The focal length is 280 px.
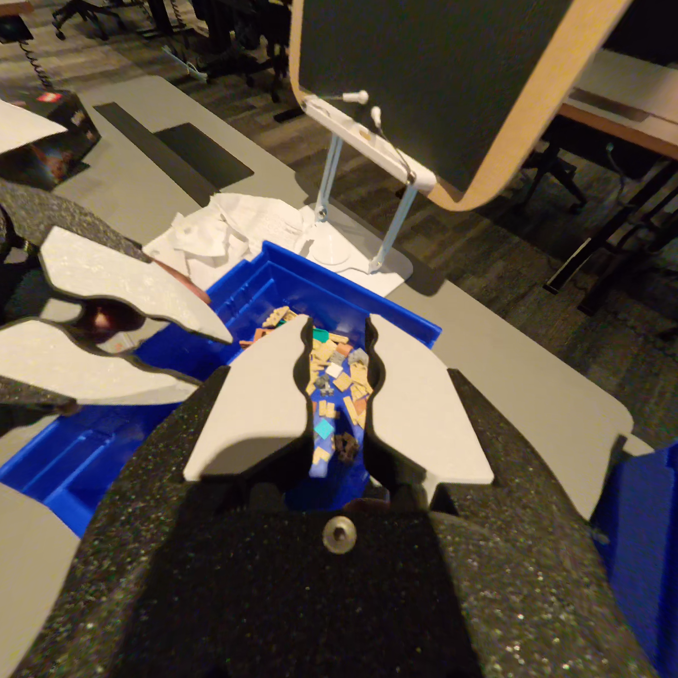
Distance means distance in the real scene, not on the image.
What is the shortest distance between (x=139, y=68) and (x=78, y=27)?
4.465 feet

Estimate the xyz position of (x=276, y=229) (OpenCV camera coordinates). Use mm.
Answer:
(-88, -153, 399)

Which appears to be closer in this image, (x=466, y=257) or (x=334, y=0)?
(x=334, y=0)

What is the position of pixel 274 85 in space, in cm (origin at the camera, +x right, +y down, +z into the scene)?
(-56.7, -222.9, 250.3)

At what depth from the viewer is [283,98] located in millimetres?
2463

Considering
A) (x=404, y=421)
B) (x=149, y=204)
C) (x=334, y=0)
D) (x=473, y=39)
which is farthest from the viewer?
(x=149, y=204)

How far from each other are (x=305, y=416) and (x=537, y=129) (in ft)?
0.896

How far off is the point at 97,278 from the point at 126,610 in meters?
0.143

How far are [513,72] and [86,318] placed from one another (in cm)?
33.3

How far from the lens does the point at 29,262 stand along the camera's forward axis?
13.0 centimetres

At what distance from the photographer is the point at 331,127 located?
33.6cm

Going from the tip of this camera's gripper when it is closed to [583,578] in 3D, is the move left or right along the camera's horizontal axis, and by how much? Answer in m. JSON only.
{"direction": "right", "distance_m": 0.042}

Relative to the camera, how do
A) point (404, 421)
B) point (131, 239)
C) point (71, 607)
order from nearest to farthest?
point (71, 607) < point (404, 421) < point (131, 239)

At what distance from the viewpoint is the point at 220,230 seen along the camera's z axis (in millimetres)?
386

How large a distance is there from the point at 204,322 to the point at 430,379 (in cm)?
12.0

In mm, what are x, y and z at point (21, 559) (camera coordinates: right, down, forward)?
(-273, 189, 244)

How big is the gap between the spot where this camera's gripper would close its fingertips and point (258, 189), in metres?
0.488

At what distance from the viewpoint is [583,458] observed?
311mm

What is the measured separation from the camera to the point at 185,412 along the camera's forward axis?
0.077m

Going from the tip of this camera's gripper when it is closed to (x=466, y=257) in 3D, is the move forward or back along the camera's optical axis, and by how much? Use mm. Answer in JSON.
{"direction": "forward", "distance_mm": 1447}

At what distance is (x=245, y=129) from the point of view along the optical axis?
2.158 metres

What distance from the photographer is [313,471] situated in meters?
0.287

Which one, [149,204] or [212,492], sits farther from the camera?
[149,204]

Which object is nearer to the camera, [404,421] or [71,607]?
[71,607]

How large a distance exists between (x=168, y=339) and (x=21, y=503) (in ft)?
0.691

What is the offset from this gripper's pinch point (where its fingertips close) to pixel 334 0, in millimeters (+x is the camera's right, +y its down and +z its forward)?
(-4, -339, 149)

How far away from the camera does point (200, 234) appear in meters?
0.389
